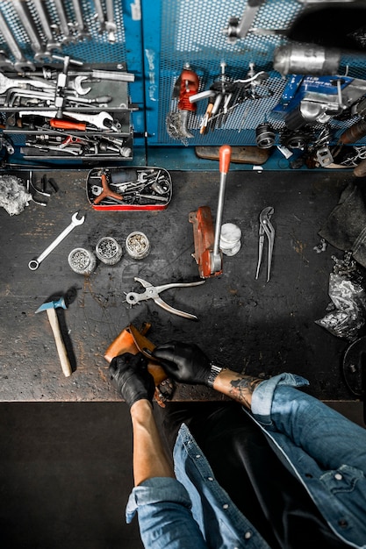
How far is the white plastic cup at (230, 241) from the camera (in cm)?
174.6
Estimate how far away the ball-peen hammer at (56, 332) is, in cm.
173.0
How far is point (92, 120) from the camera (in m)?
1.477
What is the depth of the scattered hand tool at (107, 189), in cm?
181.1
